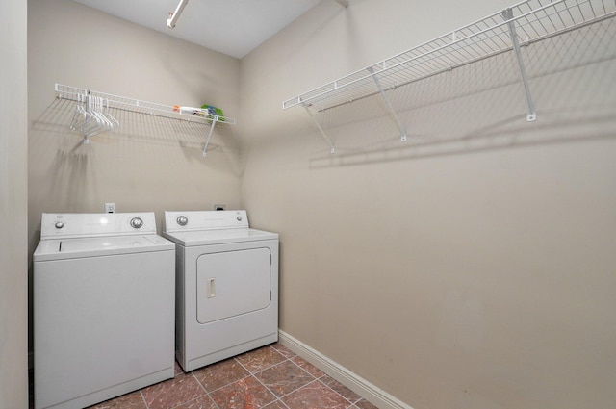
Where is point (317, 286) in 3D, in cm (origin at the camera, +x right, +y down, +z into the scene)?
(7, 60, 218)

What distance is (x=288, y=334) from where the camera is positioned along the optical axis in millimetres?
2428

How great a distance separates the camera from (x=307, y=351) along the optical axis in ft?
7.27

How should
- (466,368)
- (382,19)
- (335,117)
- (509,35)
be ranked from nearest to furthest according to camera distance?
(509,35)
(466,368)
(382,19)
(335,117)

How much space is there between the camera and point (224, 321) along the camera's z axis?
2168 mm

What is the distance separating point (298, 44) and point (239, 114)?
1026 mm

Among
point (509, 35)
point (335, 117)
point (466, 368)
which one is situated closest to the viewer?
point (509, 35)

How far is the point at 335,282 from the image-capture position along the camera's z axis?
2033 mm

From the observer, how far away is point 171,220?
244cm

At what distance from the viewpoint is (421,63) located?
1.47 m

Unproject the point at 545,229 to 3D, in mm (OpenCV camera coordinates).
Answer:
(931, 98, 1156)

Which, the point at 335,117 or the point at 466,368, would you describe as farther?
the point at 335,117

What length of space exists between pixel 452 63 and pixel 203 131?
2218 mm

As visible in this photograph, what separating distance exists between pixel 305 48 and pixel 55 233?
7.18 ft

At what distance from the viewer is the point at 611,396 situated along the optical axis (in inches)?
40.1

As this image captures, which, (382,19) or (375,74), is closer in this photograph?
(375,74)

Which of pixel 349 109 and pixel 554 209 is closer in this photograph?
pixel 554 209

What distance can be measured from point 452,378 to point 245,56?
3093mm

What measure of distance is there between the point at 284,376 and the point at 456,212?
156 centimetres

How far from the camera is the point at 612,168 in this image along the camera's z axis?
39.9 inches

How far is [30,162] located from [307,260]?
204 centimetres

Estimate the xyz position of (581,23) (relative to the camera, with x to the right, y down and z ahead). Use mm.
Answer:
(931, -615, 1001)

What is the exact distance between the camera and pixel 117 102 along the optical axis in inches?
91.1
